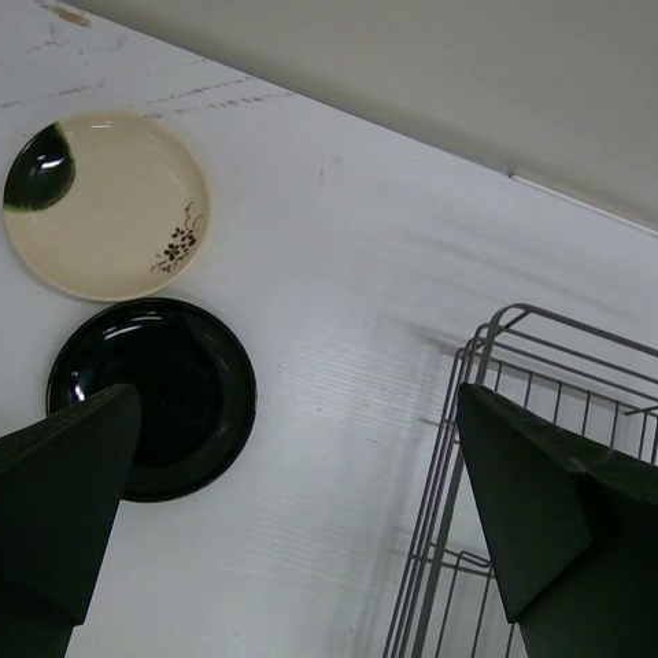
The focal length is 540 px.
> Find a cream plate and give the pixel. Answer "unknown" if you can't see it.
(106, 206)
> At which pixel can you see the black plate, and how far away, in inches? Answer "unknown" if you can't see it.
(167, 391), 15.9 inches
